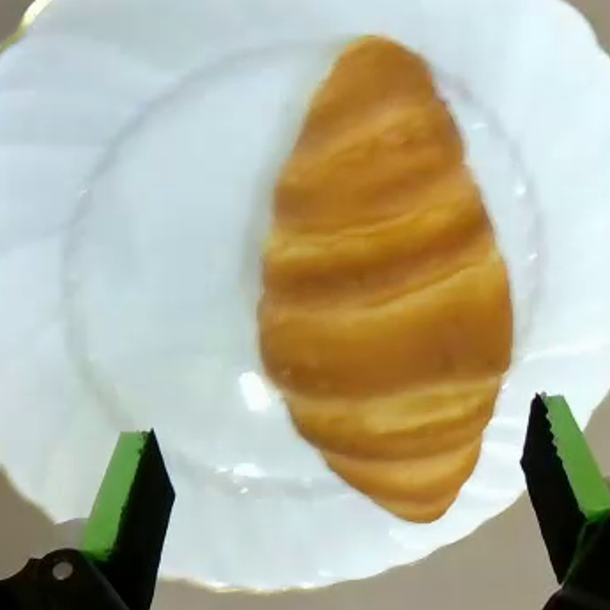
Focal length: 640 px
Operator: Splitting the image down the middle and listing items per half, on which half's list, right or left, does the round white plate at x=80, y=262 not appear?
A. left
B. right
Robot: B
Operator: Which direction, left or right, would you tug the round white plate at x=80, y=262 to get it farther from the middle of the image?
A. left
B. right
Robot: A
